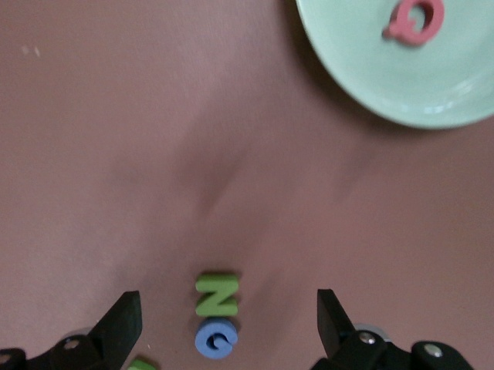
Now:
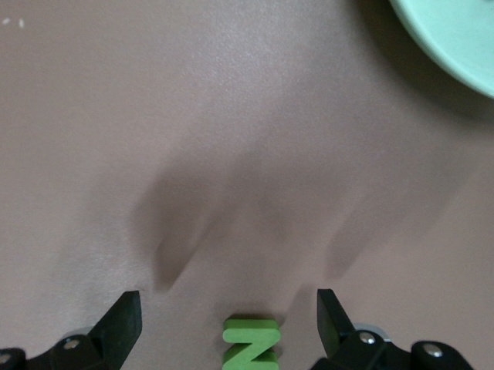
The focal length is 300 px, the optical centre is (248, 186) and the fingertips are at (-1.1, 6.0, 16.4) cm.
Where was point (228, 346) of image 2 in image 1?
[200, 295]
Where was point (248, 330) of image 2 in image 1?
[215, 282]
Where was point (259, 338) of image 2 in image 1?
[223, 288]
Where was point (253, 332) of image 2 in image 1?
[218, 284]
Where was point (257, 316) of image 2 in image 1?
[221, 271]
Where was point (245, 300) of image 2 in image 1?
[212, 260]
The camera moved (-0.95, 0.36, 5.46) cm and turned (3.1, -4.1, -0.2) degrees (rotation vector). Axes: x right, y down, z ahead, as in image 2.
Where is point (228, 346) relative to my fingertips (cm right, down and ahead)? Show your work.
Match in image 1: (200, 295)
Lens distortion: small
With the camera's turn undone = (200, 295) rotated by (-3.1, 4.1, 0.2) degrees = (221, 313)
Disparity in y = 313 − 346 = -33 px
Pixels from centre = 313 − 186 = 127 px
Depth = (focal length × move down − pixels from centre × move ahead) ÷ disparity = (300 × 0.36 − 127 × 5.46) ÷ (-33) = (108 − 693.42) ÷ (-33) = -585.42 ÷ (-33) = 17.7 cm
Right of the camera ≈ -1.2 cm
Down from the camera ≈ 9.6 cm
Offset = (right, down, depth) − fingertips = (-1.2, 9.6, 17.7) − (-1.1, 6.0, 16.4) = (-0.1, 3.6, 1.3) cm
Between the fingers? no
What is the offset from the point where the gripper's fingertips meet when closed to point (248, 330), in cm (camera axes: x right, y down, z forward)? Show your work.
Match in image 1: (215, 282)
Lens distortion: small
With the camera's turn undone = (215, 282) rotated by (-3.1, 4.1, 0.2) degrees = (236, 300)
Disparity in y = 300 − 330 = -30 px
Pixels from centre = 300 − 186 = 114 px
Depth = (focal length × move down − pixels from centre × move ahead) ÷ disparity = (300 × 0.36 − 114 × 5.46) ÷ (-30) = (108 − 622.44) ÷ (-30) = -514.44 ÷ (-30) = 17.1 cm
Right of the camera = (x − centre x) × depth ÷ focal length = (248 − 248) × 17.1 ÷ 300 = 0.0 cm
Down from the camera = (y − centre y) × depth ÷ focal length = (330 − 186) × 17.1 ÷ 300 = 8.2 cm
Offset = (right, down, depth) − fingertips = (0.0, 8.2, 17.1) − (-1.1, 6.0, 16.4) = (1.1, 2.2, 0.7) cm
Between the fingers? no
